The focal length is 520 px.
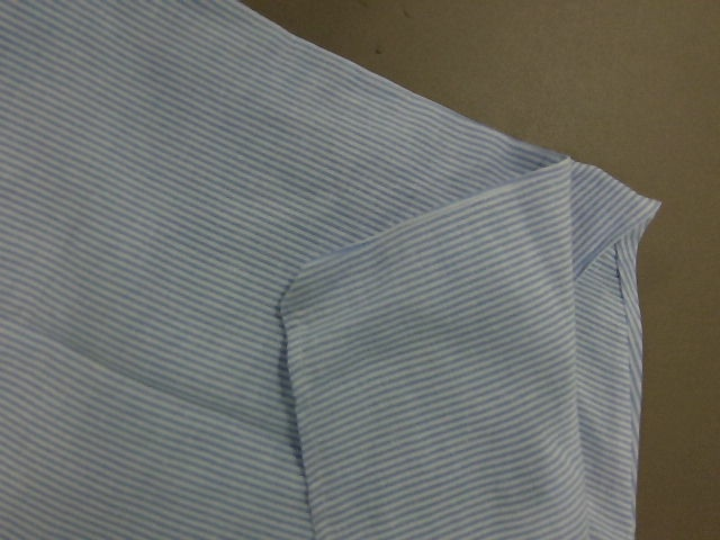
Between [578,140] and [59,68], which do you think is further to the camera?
[578,140]

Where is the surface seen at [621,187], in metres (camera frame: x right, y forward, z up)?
(0.098, 0.196, 0.031)

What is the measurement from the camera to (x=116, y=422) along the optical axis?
0.171 m

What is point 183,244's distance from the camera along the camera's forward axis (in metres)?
0.176

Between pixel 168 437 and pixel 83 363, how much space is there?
0.037m

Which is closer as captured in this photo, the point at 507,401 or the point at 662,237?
the point at 507,401

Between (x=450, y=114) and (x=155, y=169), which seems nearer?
(x=155, y=169)

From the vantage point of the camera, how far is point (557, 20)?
8.72 inches

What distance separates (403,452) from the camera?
17.9 cm

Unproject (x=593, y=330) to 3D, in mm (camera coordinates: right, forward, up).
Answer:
(90, 202, -24)

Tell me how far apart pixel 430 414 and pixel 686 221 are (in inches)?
5.41

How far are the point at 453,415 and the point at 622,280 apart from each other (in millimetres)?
89

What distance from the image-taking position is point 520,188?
178 millimetres

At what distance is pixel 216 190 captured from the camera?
0.179 metres

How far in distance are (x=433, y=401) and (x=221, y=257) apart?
0.289 feet

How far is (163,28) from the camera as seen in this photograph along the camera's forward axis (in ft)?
0.585

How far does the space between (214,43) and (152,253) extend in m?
0.077

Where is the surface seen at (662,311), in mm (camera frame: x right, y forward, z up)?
(121, 210, -17)

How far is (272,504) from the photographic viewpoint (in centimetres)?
17.5

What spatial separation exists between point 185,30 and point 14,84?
0.058 m

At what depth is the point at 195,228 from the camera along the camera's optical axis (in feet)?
0.581
